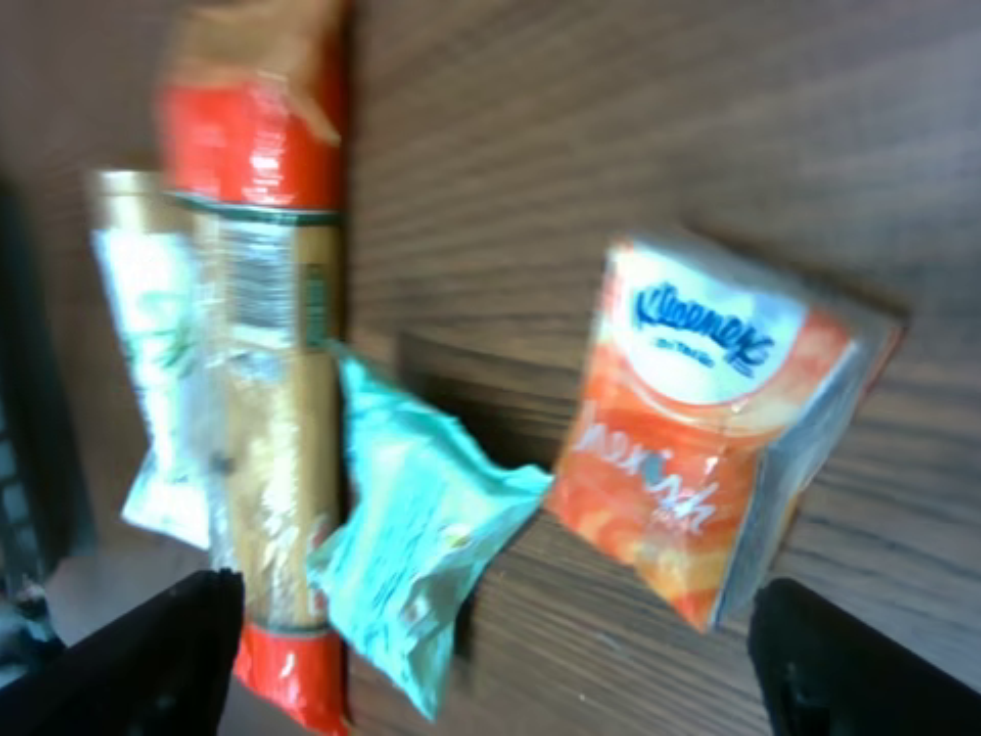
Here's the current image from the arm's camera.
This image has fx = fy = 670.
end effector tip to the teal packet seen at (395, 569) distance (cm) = 12.6
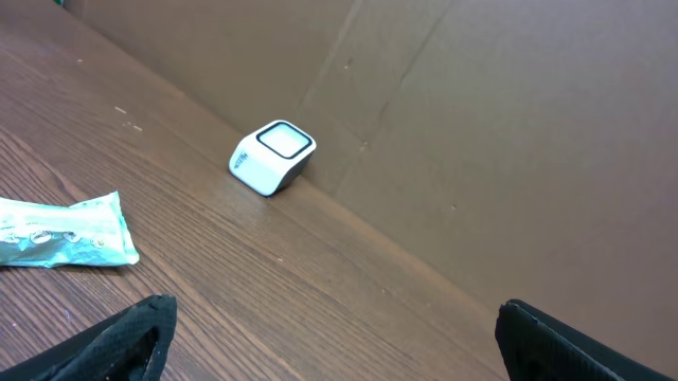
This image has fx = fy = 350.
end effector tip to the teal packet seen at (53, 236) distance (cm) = 27.1
